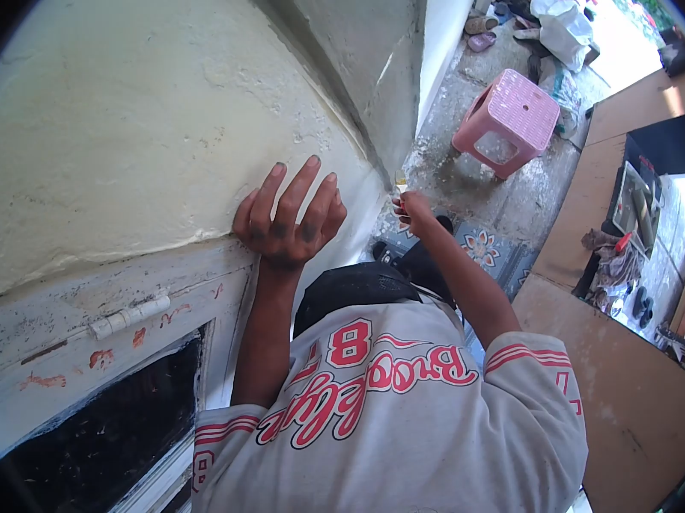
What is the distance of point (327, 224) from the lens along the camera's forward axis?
28.2 cm

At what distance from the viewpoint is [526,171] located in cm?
111.9

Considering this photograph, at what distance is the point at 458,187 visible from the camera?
1223mm

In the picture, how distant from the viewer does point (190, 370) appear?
11.86 inches

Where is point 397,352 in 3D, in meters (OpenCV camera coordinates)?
(0.066, 0.116, 0.299)

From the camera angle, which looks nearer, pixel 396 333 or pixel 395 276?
pixel 396 333

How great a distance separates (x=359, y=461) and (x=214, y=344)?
0.249 m

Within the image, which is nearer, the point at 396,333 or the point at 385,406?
the point at 385,406

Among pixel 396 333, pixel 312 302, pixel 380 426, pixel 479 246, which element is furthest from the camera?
pixel 479 246

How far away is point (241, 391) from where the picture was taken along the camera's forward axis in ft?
1.110

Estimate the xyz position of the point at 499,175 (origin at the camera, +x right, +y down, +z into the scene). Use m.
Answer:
(0.796, -0.418, 1.128)

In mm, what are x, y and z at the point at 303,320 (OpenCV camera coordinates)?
(-65, 107, 429)

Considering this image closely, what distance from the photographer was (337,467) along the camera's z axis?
0.161 m

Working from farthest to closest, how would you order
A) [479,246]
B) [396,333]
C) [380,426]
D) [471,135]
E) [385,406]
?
[479,246] → [471,135] → [396,333] → [385,406] → [380,426]

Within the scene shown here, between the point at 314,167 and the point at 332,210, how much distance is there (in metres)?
0.052

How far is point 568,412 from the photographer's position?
151 millimetres

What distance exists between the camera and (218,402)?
0.404m

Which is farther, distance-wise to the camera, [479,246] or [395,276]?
[479,246]

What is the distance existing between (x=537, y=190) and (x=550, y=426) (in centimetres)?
139.2

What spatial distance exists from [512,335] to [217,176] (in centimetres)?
40.2

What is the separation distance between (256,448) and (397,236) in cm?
123.7

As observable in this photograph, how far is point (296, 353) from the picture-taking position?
0.407 meters

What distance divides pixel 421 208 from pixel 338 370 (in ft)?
1.207
